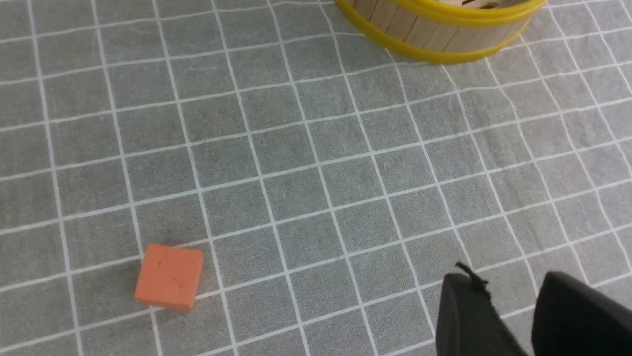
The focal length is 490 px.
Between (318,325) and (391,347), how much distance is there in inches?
2.26

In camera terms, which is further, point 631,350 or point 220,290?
point 220,290

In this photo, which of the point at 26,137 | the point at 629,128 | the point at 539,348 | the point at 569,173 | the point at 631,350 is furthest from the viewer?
the point at 629,128

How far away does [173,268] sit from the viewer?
0.318 meters

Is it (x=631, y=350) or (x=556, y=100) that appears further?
(x=556, y=100)

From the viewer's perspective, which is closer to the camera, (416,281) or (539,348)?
(539,348)

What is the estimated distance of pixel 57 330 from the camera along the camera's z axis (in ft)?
1.059

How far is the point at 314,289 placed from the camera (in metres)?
0.365

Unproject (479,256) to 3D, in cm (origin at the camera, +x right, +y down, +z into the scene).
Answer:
(13.6, 6.5, 40.3)

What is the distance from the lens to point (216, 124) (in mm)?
401

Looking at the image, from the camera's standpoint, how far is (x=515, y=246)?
1.357 ft

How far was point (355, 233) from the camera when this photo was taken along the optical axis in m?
0.389

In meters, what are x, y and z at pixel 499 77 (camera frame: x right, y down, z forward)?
(0.183, -0.100, 0.486)

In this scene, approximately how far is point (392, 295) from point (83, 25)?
33.6 cm

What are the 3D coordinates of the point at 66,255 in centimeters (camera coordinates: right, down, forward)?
(-17.4, 5.4, 34.1)

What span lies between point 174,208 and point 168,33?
15.9 cm

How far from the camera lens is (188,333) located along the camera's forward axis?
0.337 m

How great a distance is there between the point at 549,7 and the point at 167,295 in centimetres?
49.7

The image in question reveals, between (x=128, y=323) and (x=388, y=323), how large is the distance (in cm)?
18.6

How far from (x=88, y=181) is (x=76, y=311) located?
0.307 ft

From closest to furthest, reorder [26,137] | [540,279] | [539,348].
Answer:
[539,348]
[26,137]
[540,279]

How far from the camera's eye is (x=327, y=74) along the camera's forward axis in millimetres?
442

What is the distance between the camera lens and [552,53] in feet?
1.688
